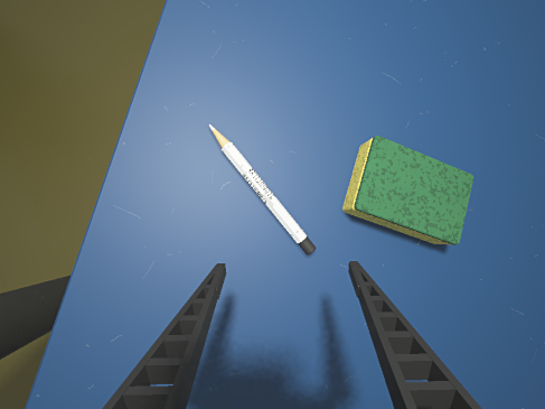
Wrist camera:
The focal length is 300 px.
I'm trying to tell which is farther from the camera, the sponge at (409, 192) or the point at (28, 358).
Answer: The point at (28, 358).
How far off is the point at (171, 76) from whoever took this picture?
Answer: 26.7cm.
how far away is the pencil at (264, 193) from the sponge at (409, 192)
Answer: 12.9cm.
How much distance separates the camera from the pencil at (264, 193)?
Answer: 26.0cm.
Work out whether the point at (457, 365) or the point at (53, 238) is the more distant one.
Answer: The point at (53, 238).
Which is more close to camera, the point at (535, 337) or the point at (223, 224)?
Answer: The point at (223, 224).
depth of the point at (147, 277)
Answer: 24.6cm.
